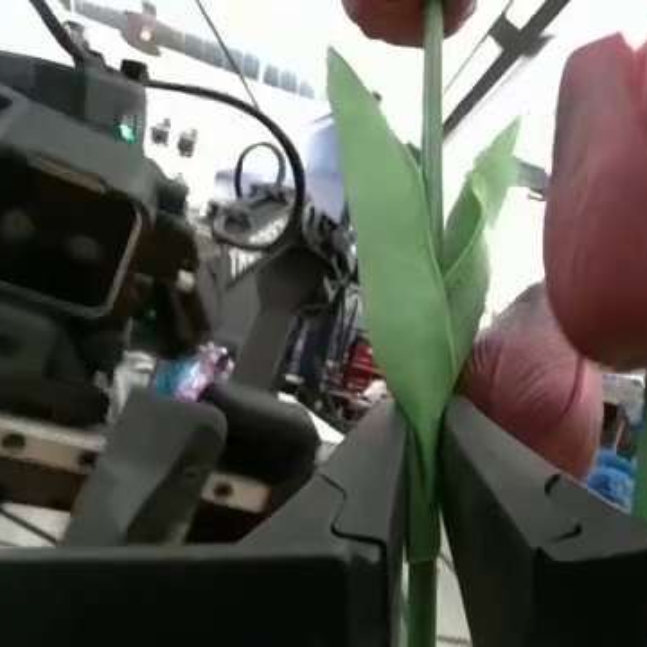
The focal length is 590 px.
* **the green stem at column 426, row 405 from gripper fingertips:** 1.1 cm.
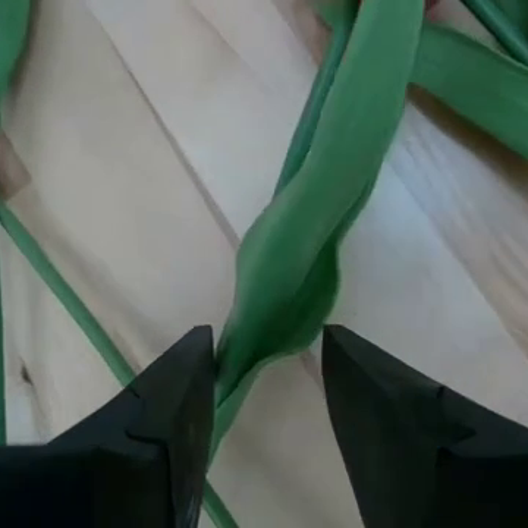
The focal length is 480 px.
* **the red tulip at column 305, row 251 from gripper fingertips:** 2.3 cm.
